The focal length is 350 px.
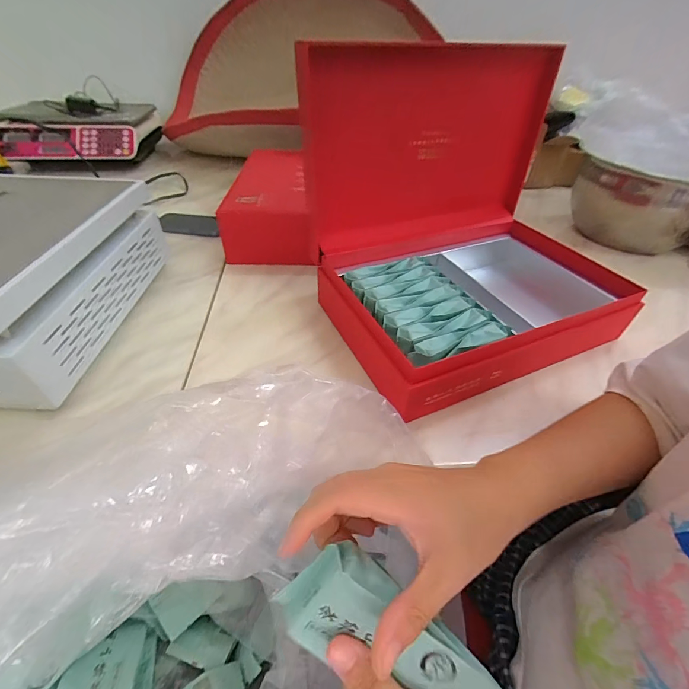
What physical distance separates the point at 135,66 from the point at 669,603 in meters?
1.686

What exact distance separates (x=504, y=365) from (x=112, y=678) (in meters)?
0.464

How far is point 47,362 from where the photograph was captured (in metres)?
0.345

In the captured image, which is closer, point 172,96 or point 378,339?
point 378,339

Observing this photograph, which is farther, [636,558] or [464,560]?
[636,558]

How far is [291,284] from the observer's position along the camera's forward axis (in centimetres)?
56.9

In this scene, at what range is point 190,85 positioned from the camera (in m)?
1.022

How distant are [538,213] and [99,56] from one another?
4.765 ft

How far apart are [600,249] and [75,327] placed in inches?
35.18

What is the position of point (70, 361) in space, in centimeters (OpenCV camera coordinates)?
(-29.7, 1.8, 37.5)

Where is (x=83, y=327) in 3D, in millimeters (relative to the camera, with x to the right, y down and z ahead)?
(-298, -20, 395)

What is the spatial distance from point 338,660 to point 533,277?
1.991ft

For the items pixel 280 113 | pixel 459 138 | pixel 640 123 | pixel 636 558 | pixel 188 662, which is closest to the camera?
pixel 636 558

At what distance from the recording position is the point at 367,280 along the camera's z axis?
18.43 inches

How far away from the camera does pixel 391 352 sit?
13.98 inches

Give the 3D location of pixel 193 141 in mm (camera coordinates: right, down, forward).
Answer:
(-390, -525, 895)

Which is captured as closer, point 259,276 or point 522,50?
point 522,50

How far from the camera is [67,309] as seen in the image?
1.220ft

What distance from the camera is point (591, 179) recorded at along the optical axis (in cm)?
66.7

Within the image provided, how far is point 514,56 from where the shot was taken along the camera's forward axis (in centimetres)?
42.7

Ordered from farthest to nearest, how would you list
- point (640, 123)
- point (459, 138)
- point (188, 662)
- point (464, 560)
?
point (640, 123)
point (459, 138)
point (188, 662)
point (464, 560)

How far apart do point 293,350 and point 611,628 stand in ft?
1.248

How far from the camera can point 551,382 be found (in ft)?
1.386
